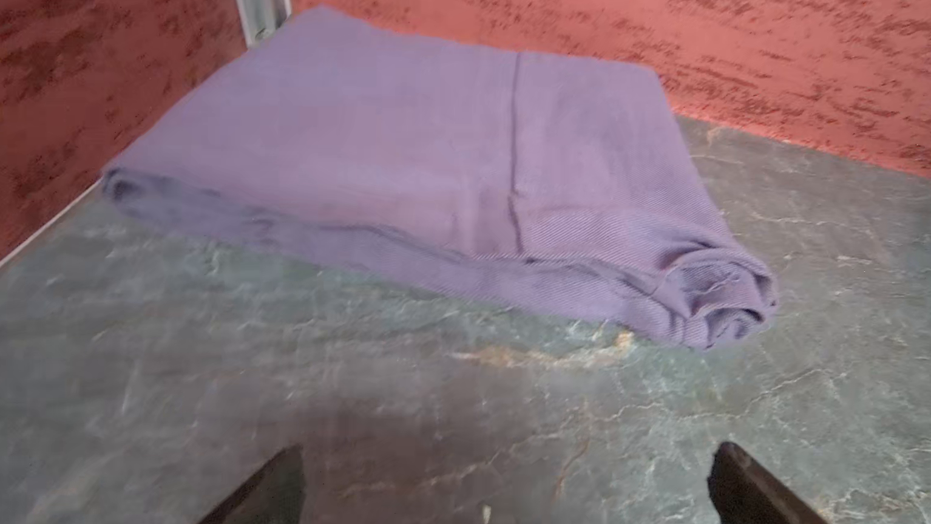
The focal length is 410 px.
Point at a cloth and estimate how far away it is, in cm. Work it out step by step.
Position in the image: (482, 172)
Edge pixels: (182, 100), (723, 219)
Span in pixels = sqrt((723 - 182)^2 + (219 - 100)^2) = 554 px
True span ≈ 33.2 cm
Distance from the camera = focal length * true span / span in pixels = 410 * 33.2 / 554 = 24.6 cm
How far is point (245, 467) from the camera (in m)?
0.157
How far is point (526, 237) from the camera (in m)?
0.210
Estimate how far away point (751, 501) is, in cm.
8.0
